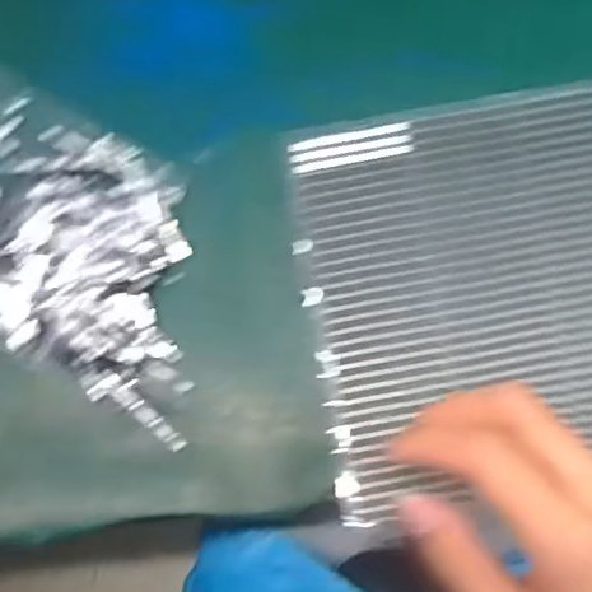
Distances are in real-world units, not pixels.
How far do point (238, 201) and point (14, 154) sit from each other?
0.418 feet

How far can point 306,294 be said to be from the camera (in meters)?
0.424

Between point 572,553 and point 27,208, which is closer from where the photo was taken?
point 572,553

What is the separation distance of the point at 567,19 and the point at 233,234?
0.281 metres

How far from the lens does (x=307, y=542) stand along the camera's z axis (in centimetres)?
55.1

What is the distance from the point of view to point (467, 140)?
1.428 feet

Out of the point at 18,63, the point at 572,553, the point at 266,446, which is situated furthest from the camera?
the point at 18,63

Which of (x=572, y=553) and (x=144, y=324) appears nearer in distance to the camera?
(x=572, y=553)

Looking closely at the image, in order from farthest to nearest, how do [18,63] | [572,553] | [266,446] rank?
[18,63]
[266,446]
[572,553]

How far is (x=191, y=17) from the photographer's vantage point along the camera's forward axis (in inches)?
19.41

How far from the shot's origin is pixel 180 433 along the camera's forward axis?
42.1cm

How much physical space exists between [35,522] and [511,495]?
271mm

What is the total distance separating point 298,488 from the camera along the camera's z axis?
16.06 inches

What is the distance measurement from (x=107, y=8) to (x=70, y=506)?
0.283 meters

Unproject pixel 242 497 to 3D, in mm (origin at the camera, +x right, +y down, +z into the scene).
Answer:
(-27, 107, 407)

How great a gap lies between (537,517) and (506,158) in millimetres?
240

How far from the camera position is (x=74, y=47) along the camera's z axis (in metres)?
0.472

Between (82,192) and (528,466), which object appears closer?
(528,466)

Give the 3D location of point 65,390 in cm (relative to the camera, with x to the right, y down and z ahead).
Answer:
(-12.1, 5.2, 42.7)

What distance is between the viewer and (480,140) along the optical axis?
17.15 inches

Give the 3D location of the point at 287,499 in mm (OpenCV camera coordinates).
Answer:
(-4, 109, 407)

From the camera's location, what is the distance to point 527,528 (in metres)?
0.256

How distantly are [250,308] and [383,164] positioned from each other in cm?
11.0
